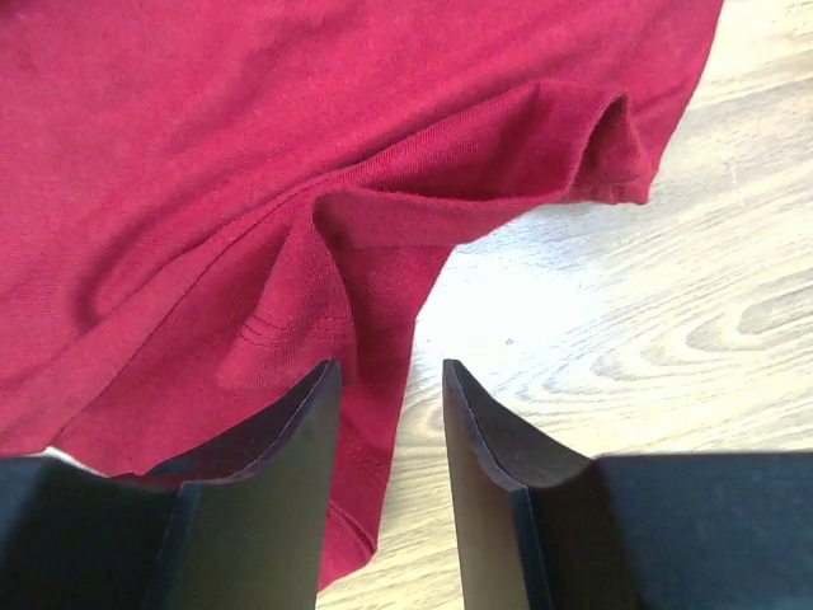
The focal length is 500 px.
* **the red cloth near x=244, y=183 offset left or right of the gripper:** 4.7 cm to the left.
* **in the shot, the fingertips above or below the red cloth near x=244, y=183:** Below.
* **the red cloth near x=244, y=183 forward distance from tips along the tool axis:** 5.3 cm.
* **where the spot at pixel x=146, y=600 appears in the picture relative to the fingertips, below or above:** Below.
